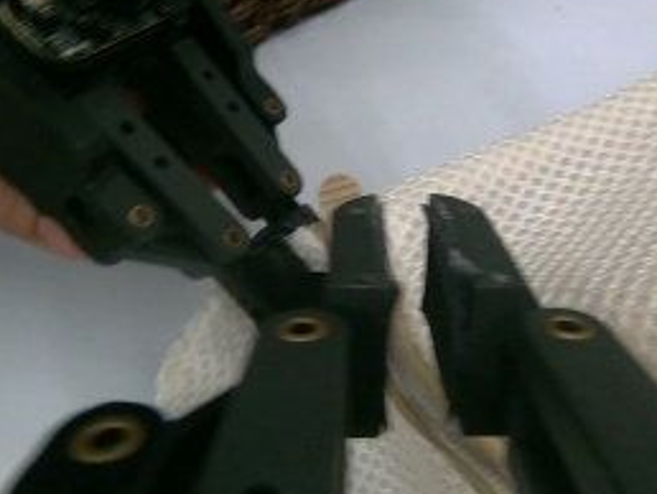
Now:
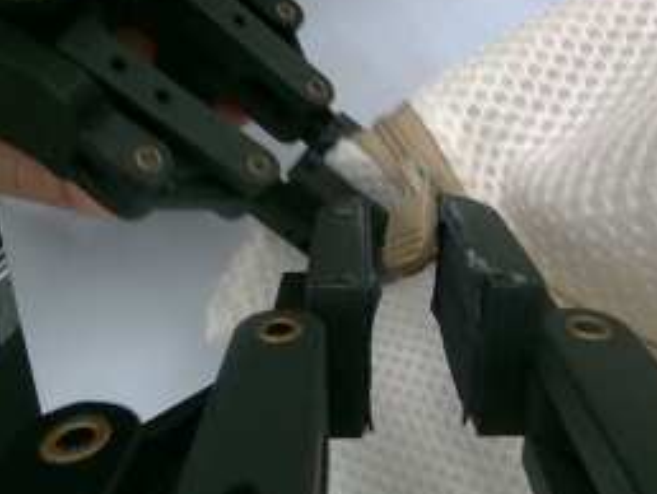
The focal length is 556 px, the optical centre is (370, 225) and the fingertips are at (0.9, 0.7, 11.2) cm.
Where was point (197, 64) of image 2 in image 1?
[184, 131]
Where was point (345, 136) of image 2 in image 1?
[305, 225]
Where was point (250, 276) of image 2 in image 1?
[204, 342]
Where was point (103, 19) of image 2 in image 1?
[117, 83]
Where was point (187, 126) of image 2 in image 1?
[178, 192]
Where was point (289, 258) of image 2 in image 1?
[241, 327]
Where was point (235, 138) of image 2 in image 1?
[217, 214]
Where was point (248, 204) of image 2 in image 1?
[214, 268]
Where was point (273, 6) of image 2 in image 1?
[263, 101]
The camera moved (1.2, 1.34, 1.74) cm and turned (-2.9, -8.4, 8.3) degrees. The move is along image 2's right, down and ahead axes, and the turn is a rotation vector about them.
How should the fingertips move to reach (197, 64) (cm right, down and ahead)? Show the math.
Match in image 1: (184, 131)
Lens distortion: small
With the camera's turn undone = (184, 131) rotated by (2.9, 8.4, -8.3) degrees = (256, 127)
Disparity in y = 127 - 64 = 63 px
Pixels from centre = 127 - 225 = -98 px
Depth = (focal length · move down - pixels from centre · move ahead) / disparity = (556 · 1.34 - (-98) · 1.74) / 63 = (745.04 - (-170.52)) / 63 = 915.56 / 63 = 14.5 cm
Right of the camera = (x - centre x) · depth / focal length = (197 - 370) · 14.5 / 556 = -4.5 cm
Down from the camera = (y - centre y) · depth / focal length = (64 - 225) · 14.5 / 556 = -4.2 cm
From the fingertips = (right, down, depth) - fingertips = (-4.5, -4.2, 14.5) - (0.9, 0.7, 11.2) = (-5.4, -4.9, 3.3) cm
Would closing now pinch that exact spot? no
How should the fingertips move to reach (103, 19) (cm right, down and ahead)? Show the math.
Match in image 1: (117, 83)
Lens distortion: small
With the camera's turn undone = (117, 83) rotated by (2.9, 8.4, -8.3) degrees = (189, 92)
Disparity in x = 189 - 103 = 86 px
Pixels from centre = 189 - 370 = -181 px
Depth = (focal length · move right - pixels from centre · move ahead) / disparity = (556 · 1.2 - (-181) · 1.74) / 86 = (667.2 - (-314.94)) / 86 = 982.14 / 86 = 11.4 cm
Right of the camera = (x - centre x) · depth / focal length = (103 - 370) · 11.4 / 556 = -5.5 cm
Down from the camera = (y - centre y) · depth / focal length = (19 - 225) · 11.4 / 556 = -4.2 cm
From the fingertips = (right, down, depth) - fingertips = (-5.5, -4.2, 11.4) - (0.9, 0.7, 11.2) = (-6.4, -4.9, 0.2) cm
Would closing now pinch that exact spot? no
